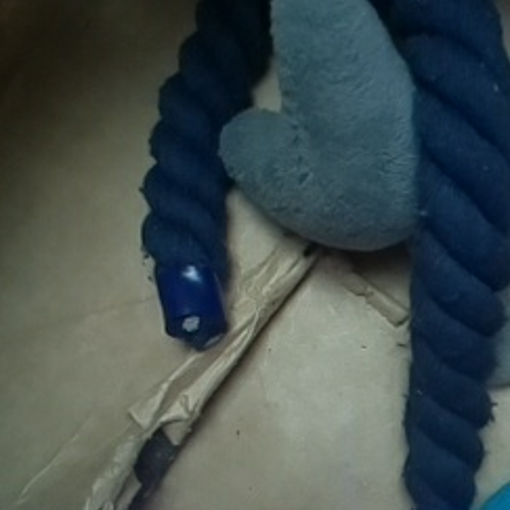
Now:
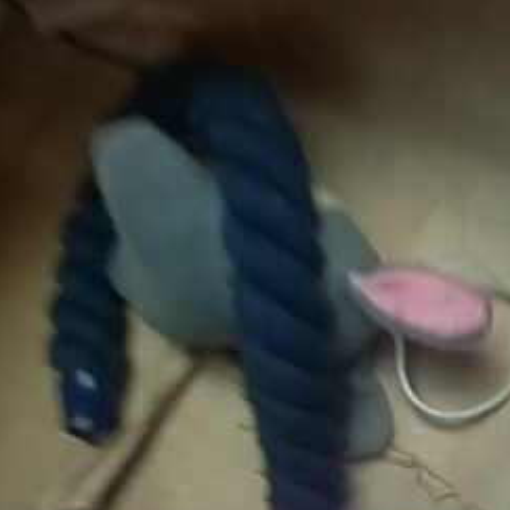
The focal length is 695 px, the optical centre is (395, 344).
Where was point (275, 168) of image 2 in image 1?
[487, 50]
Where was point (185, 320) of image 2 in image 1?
[343, 215]
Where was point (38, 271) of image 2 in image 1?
[114, 143]
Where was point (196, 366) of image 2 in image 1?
[309, 268]
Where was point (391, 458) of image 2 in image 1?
out of view
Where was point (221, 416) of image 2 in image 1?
[335, 327]
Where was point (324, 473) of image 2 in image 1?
[479, 401]
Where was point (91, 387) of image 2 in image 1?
[198, 281]
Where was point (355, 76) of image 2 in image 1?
out of view
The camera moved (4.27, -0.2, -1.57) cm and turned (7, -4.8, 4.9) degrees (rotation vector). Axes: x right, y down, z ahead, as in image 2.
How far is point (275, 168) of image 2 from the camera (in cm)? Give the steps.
In image 1: (487, 50)
Lens distortion: small
Corrected for the turn = (487, 50) rotated by (-7, 4.8, -4.9) degrees = (520, 134)
Parallax in x = 520 − 275 = 245 px
Pixels from centre = 520 − 395 = 125 px
Depth = (focal length × move right − pixels from centre × move ahead) ÷ parallax = (695 × 4.27 − 125 × (-1.57)) ÷ 245 = (2967.65 − (-196.25)) ÷ 245 = 3163.9 ÷ 245 = 12.9 cm
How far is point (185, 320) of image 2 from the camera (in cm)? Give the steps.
In image 1: (343, 215)
Lens distortion: small
Corrected for the turn = (343, 215) rotated by (-7, 4.8, -4.9) degrees = (395, 304)
Parallax in x = 395 − 185 = 210 px
Pixels from centre = 395 − 395 = 0 px
Depth = (focal length × move right − pixels from centre × move ahead) ÷ parallax = (695 × 4.27 − 0 × (-1.57)) ÷ 210 = (2967.65 − 0) ÷ 210 = 2967.65 ÷ 210 = 14.1 cm
